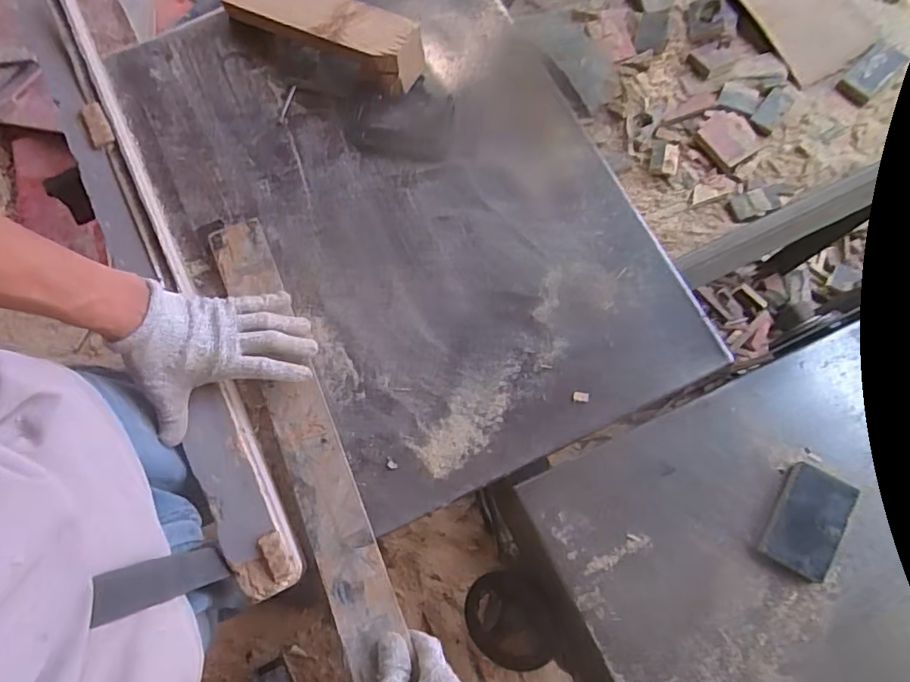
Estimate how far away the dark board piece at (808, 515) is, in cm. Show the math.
Endpoints: (829, 472), (789, 573)
True size ≈ 10.7 cm
Apparent size = √((829 - 789)² + (573 - 472)²) = 109 px
Focal length ≈ 570 px
Distance from the camera = focal length · true size / apparent size = 570 · 10.7 / 109 = 56.0 cm
